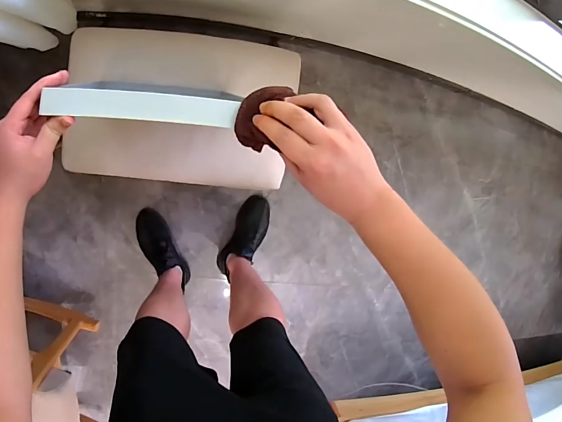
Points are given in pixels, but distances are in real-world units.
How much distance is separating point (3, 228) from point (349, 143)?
37.3 centimetres

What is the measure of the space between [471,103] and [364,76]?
1.554 ft

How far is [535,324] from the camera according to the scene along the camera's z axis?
6.037 feet

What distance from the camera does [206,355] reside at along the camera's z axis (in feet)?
4.45

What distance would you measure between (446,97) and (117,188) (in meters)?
1.19

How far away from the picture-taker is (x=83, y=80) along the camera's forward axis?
649mm

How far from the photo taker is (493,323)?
1.034ft

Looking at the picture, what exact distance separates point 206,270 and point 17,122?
966mm

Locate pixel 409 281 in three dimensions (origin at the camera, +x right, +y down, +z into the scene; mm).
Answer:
(128, 68, 354)

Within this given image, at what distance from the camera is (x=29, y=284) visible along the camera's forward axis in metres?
1.16

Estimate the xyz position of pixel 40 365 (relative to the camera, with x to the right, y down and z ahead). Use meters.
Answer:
(-0.662, 0.437, 0.841)

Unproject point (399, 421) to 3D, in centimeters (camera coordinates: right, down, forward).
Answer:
(43.7, 72.3, 113.6)

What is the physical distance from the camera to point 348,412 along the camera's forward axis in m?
1.20

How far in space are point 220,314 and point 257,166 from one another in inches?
27.15

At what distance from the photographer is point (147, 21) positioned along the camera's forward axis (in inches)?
37.67

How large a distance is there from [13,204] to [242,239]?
0.84 m

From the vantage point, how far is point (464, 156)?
4.480 feet

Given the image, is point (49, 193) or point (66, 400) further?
point (49, 193)

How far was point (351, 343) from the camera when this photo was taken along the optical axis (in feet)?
4.97
